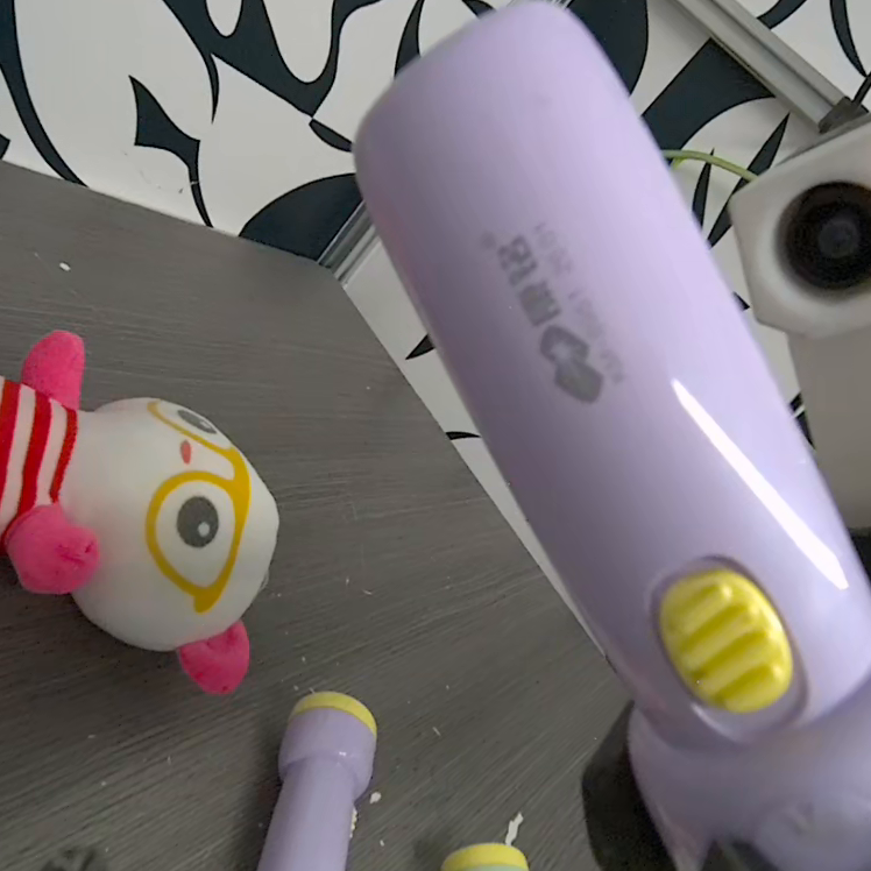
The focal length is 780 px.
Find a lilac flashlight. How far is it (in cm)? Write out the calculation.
Location: (808, 707)
Opposite edges: (549, 555), (800, 434)
Size in the image = √((800 - 549)² + (555 - 434)²) = 279 px
Actual size ≈ 3.3 cm
Distance from the camera = focal length · actual size / size in the image = 780 · 3.3 / 279 = 9.2 cm
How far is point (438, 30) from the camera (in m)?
0.800
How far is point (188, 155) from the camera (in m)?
0.721
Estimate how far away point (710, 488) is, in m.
0.089
